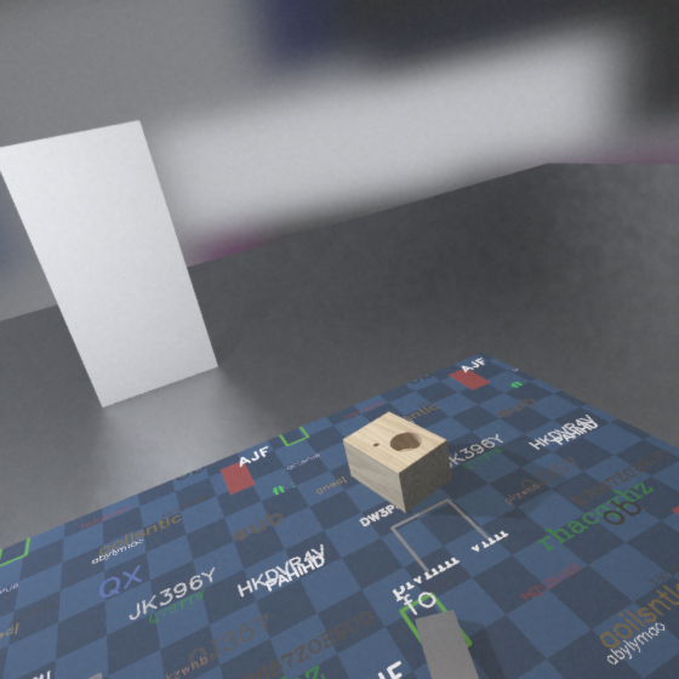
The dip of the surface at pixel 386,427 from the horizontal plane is 0°.
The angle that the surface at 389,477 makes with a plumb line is 1°.
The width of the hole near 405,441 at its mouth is 3.5 cm.
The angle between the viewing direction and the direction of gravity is 67°.
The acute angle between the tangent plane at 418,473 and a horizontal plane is 90°.
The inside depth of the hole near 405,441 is 2.1 cm.
